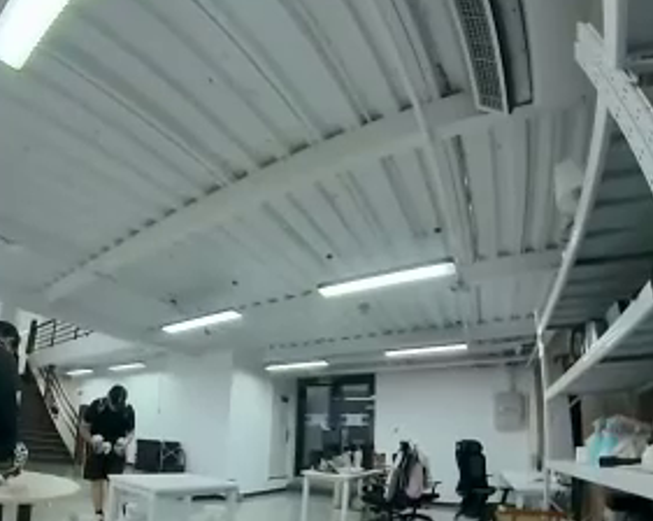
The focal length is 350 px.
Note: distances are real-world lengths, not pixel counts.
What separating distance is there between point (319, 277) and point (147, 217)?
1.937 m

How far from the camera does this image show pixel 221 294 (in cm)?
423.2

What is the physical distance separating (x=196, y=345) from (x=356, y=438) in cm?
304.7

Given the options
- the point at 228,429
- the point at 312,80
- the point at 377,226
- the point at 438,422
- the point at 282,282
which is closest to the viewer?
the point at 312,80

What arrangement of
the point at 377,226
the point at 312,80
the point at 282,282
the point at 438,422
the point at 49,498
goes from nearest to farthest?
the point at 49,498
the point at 312,80
the point at 377,226
the point at 282,282
the point at 438,422

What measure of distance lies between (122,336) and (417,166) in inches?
163.18

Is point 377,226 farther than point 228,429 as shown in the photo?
No

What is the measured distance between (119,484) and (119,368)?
380.4cm

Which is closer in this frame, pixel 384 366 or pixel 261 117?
pixel 261 117

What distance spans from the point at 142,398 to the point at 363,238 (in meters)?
4.479

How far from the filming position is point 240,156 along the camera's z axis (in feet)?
7.970

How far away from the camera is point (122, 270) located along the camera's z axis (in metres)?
3.432

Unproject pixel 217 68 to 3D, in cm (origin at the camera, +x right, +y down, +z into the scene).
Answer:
(-50.2, -104.7, 184.5)

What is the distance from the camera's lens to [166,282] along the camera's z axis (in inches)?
149.21

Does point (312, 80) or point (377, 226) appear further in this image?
point (377, 226)

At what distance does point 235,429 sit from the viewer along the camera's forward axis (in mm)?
4822

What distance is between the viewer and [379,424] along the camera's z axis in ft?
18.446

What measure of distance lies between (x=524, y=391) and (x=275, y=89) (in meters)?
5.654

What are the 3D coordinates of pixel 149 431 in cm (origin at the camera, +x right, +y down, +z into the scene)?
(-283.9, 276.8, 484.2)

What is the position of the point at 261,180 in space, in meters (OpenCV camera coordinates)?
(-0.412, -0.546, 2.445)

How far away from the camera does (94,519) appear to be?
2490 mm

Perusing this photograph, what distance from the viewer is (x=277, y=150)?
241.2cm

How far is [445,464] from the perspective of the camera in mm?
5243
